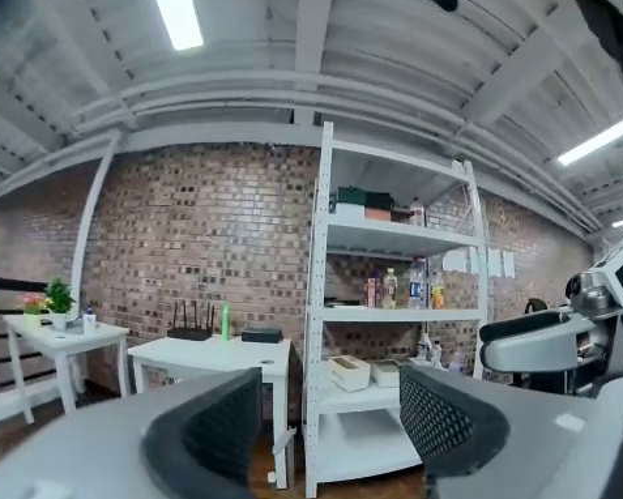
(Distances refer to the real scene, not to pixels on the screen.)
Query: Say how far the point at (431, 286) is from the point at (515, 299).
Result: About 1.68 m.
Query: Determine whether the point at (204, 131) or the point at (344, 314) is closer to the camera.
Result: The point at (344, 314).
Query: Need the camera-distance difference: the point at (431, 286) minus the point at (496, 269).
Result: About -0.55 m.
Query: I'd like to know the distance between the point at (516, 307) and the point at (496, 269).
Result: About 0.57 m.
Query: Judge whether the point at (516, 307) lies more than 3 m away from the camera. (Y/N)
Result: N.
